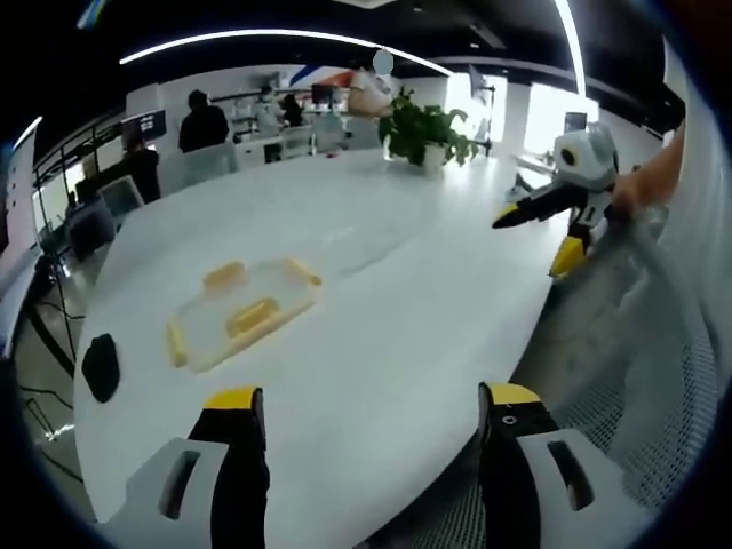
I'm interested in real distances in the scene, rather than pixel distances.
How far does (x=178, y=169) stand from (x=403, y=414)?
1311 mm

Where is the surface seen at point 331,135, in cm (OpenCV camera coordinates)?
(-41.9, -143.8, 216.8)

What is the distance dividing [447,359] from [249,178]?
0.891 metres

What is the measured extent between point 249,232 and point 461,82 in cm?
596.8

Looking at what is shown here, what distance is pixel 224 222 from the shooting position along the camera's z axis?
454 mm

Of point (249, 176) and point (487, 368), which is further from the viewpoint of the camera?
point (249, 176)

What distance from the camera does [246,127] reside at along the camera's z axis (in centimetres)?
341.3

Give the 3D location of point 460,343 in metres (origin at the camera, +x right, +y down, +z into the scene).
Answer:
(0.090, 0.069, 0.231)

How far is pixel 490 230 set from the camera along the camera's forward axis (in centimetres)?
45.7

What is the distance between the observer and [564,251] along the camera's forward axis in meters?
0.185

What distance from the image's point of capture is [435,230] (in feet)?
1.435

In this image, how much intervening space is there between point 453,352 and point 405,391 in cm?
6.6

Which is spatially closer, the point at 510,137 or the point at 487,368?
the point at 487,368

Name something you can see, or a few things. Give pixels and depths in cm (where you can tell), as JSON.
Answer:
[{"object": "container", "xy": [243, 316], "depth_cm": 20.6}, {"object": "leafy plant", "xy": [428, 132], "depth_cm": 71.2}, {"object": "dark mouse", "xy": [101, 366]}]

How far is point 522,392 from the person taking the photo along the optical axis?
8.2 centimetres

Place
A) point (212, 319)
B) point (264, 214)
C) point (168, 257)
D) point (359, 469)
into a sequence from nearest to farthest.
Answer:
point (359, 469), point (212, 319), point (168, 257), point (264, 214)

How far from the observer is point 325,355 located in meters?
0.217

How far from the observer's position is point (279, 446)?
14.2 centimetres
